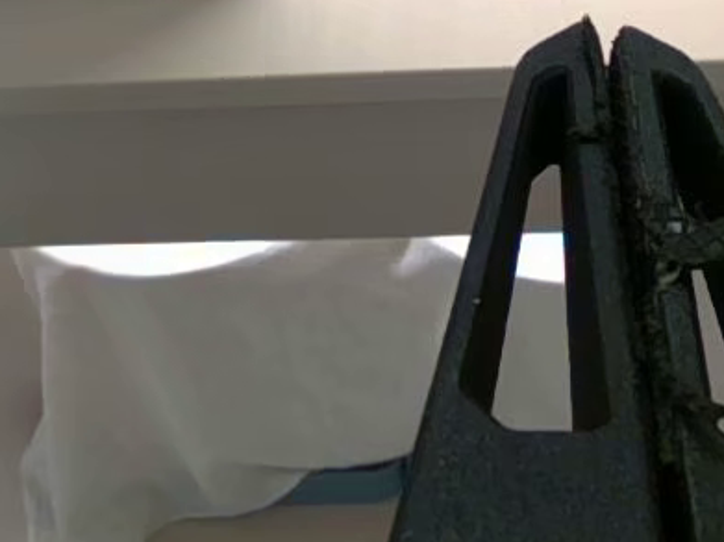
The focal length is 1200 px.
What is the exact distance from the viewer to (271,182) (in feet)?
1.557

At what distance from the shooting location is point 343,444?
795mm

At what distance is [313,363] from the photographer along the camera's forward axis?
752mm

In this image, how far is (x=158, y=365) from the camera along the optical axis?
0.760 meters

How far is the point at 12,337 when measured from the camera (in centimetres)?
99.1

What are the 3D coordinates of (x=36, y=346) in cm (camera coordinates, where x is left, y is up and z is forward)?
(24.7, -5.6, 98.3)

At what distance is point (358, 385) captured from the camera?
0.757 meters

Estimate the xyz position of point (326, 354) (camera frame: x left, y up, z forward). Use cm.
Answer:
(1.8, -4.9, 74.3)

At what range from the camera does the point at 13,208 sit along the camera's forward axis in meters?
0.502

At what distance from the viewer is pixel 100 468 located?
81.8 cm

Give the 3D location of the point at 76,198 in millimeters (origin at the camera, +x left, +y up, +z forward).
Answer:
(110, 30, 493)

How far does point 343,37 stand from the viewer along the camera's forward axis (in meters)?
0.437
